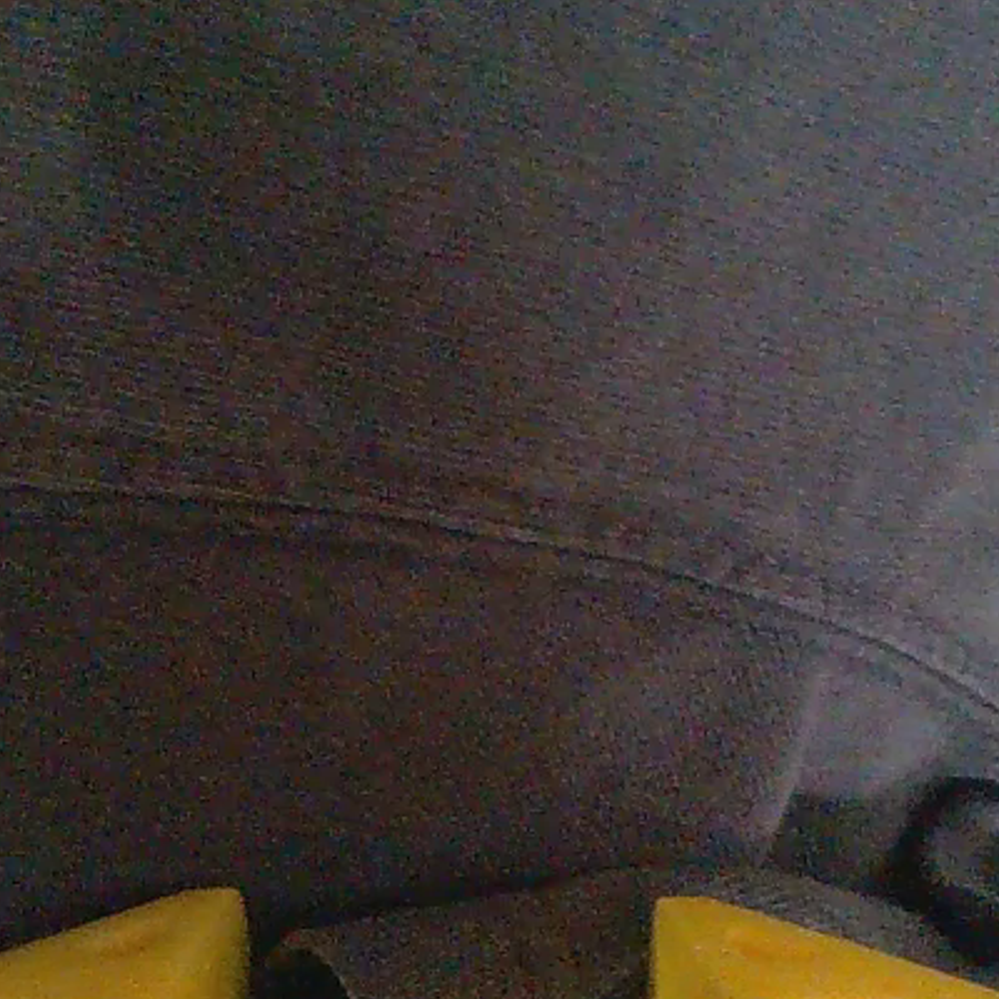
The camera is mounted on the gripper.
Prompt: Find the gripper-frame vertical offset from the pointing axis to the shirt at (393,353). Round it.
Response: Up by 5 cm

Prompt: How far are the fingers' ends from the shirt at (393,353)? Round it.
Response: Approximately 5 cm

